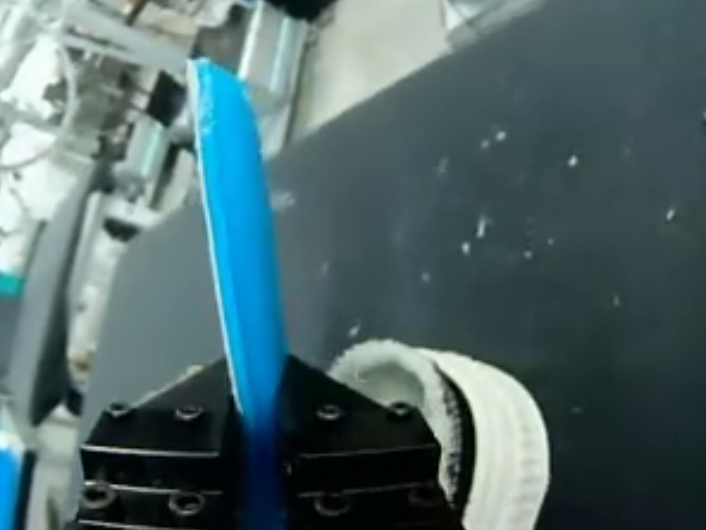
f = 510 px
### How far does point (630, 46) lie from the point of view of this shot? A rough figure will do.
155 mm

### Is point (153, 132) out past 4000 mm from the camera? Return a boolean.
false

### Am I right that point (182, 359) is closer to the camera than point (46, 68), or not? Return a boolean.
true

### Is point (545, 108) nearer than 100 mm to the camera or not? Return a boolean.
false

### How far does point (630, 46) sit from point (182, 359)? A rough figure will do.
350 mm

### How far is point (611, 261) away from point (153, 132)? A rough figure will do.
3285 mm

